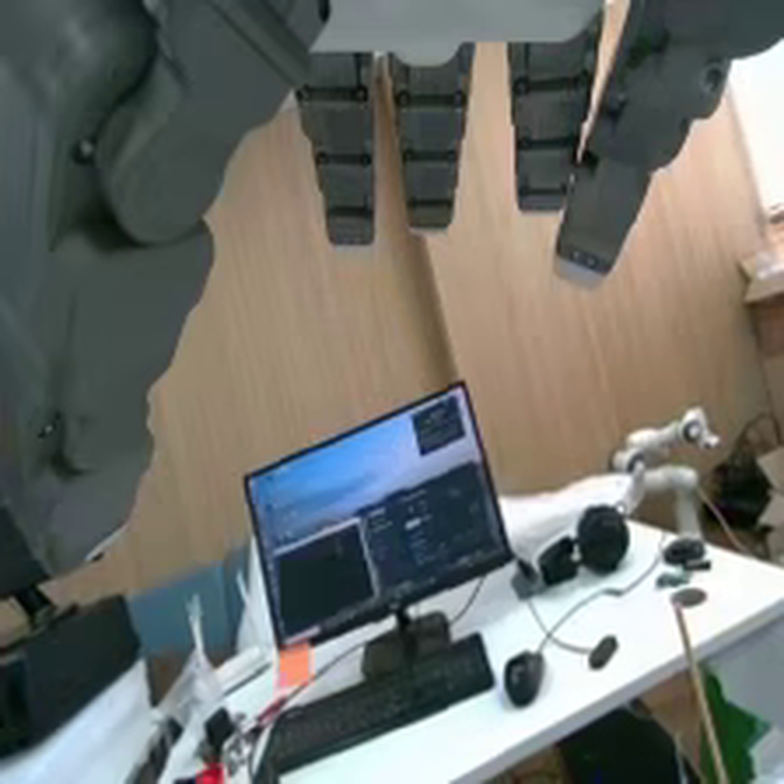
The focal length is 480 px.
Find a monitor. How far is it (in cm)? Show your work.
Pixel: (386, 516)
Opposite edges: (265, 567), (487, 472)
Span in pixels = sqrt((487 - 265)^2 + (567 - 472)^2) = 241 px
Actual span ≈ 52.3 cm
Distance = focal length * actual span / span in pixels = 480 * 52.3 / 241 = 104.2 cm
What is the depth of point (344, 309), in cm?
286.2
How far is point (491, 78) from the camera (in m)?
2.829
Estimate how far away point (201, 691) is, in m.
1.048
